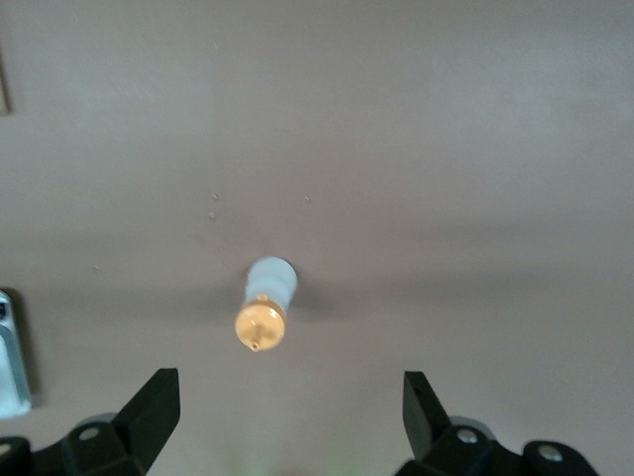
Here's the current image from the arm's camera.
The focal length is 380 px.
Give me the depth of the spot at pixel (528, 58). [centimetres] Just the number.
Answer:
50.9
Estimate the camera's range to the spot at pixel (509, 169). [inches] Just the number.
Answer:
21.4
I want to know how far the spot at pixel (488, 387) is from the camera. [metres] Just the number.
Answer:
0.626
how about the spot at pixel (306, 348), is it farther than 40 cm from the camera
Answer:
Yes
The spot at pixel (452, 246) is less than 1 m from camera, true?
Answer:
Yes
